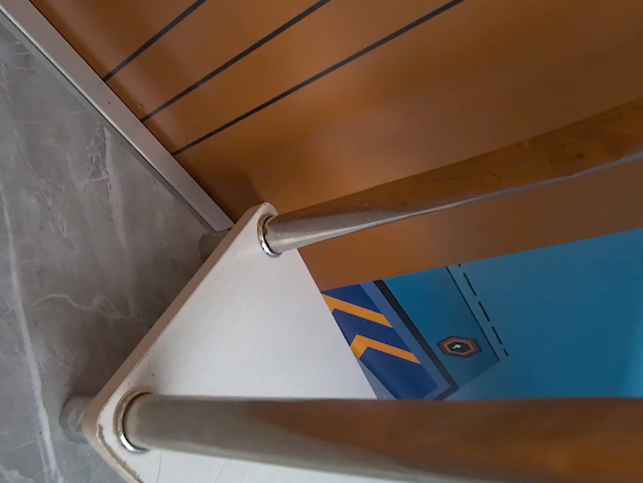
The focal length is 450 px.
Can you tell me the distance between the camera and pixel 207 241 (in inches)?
13.92

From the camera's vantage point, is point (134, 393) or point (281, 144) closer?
point (134, 393)

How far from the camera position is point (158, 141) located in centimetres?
35.6

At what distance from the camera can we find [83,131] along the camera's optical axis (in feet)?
0.95

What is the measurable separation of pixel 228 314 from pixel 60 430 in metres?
0.11

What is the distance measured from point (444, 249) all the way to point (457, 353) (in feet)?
0.58

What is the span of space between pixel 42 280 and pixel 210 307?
0.10 m

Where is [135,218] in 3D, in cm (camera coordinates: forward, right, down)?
(30.8, -13.1, -1.4)

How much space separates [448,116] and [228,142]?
16.3 cm

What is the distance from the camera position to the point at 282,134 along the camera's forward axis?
34.8 centimetres

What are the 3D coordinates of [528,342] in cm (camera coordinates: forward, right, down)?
(48.4, 21.4, 10.0)

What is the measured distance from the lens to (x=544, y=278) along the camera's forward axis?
408mm

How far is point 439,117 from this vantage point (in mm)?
317

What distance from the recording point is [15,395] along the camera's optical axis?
22.1 cm

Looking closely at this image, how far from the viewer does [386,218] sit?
0.27 metres

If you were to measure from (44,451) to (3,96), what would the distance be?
0.19m

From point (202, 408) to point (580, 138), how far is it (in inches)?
8.11

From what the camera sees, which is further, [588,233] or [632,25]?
[588,233]

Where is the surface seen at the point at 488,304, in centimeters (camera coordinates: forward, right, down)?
(45.2, 16.1, 5.9)

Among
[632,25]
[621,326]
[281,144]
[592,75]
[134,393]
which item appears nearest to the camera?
[134,393]

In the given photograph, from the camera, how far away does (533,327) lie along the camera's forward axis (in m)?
0.46

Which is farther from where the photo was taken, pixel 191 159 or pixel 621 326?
pixel 621 326

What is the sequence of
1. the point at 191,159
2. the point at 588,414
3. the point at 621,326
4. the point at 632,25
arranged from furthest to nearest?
the point at 621,326 → the point at 191,159 → the point at 632,25 → the point at 588,414
